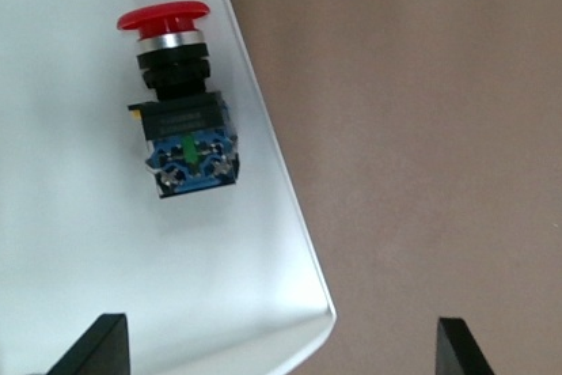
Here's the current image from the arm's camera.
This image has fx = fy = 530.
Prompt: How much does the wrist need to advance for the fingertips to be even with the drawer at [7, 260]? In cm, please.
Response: 8.1 centimeters along the approach axis.

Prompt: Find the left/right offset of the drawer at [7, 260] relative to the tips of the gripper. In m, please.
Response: 0.136 meters to the left, roughly.

